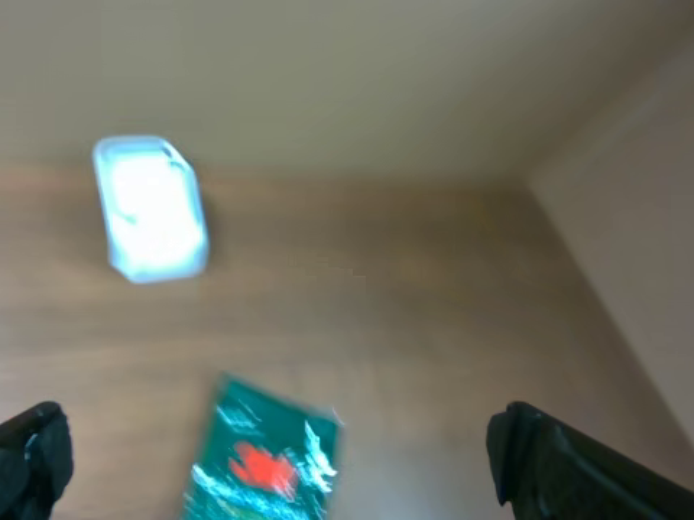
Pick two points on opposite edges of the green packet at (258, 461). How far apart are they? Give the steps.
Physical size ≈ 13.5 cm
Edges: (203, 447), (333, 481)
Size in pixels = √((333 - 203)² + (481 - 447)²) = 134 px
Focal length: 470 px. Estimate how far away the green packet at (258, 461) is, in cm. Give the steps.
Depth = focal length × physical size / size in pixels = 470 × 13.5 / 134 = 47.4 cm
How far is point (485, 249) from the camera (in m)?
0.758
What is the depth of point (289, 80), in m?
0.546
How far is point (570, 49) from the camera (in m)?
0.614
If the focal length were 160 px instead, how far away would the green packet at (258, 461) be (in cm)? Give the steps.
Depth = focal length × physical size / size in pixels = 160 × 13.5 / 134 = 16.1 cm
